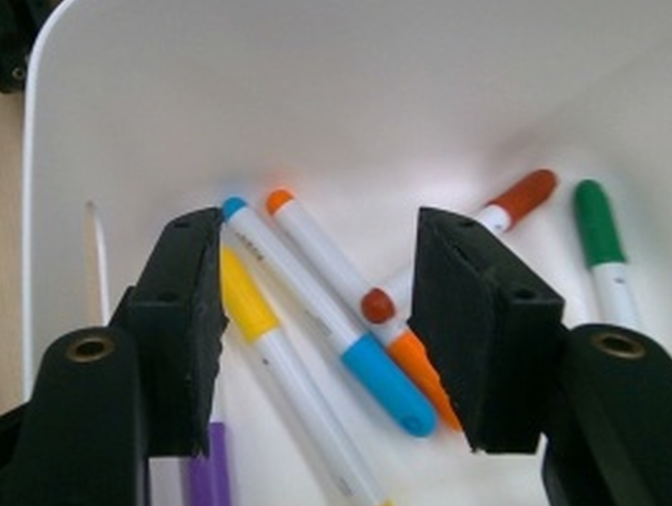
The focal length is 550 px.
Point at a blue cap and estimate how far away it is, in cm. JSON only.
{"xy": [367, 360], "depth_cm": 22.7}
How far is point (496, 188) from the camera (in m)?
0.285
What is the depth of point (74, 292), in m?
0.133
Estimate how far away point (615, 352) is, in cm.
6.5
